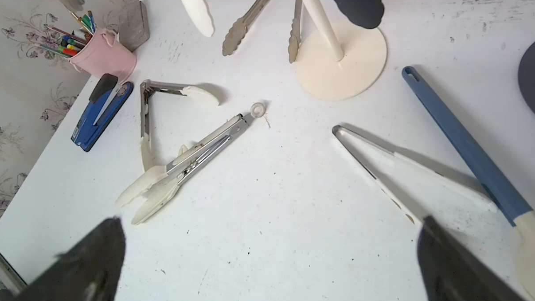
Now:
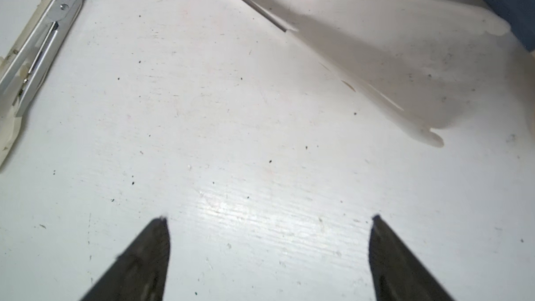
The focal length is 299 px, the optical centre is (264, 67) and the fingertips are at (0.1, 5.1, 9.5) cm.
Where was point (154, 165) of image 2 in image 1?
[268, 243]
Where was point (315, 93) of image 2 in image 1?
[388, 221]
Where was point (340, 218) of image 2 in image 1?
out of view
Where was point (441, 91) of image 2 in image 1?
[464, 239]
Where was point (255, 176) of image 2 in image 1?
[340, 267]
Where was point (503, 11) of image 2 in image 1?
[496, 201]
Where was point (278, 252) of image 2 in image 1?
out of view
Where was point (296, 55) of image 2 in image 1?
[378, 195]
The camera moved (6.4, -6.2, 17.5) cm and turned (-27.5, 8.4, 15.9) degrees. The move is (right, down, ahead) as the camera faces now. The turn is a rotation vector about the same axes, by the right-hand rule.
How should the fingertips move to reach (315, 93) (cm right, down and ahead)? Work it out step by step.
Same point in image 1: (388, 221)
Lens distortion: small, but non-square pixels can throw off triangulation
Depth ≈ 18.7 cm
Right of the camera = (x - centre x) * depth / focal length = (315 - 264) * 18.7 / 299 = 3.2 cm
Down from the camera = (y - centre y) * depth / focal length = (93 - 67) * 18.7 / 299 = 1.6 cm
Offset = (right, down, depth) - fingertips = (3.2, 1.6, 18.7) - (0.1, 5.1, 9.5) = (3.1, -3.5, 9.2) cm
Between the fingers? no
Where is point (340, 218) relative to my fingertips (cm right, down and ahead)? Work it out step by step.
Same point in image 1: out of view, so can't triangulate
Depth ≈ 18.1 cm
Right of the camera ≈ 4.6 cm
Down from the camera ≈ 8.5 cm
Offset = (right, down, depth) - fingertips = (4.6, 8.5, 18.1) - (0.1, 5.1, 9.5) = (4.5, 3.4, 8.6) cm
Between the fingers? no
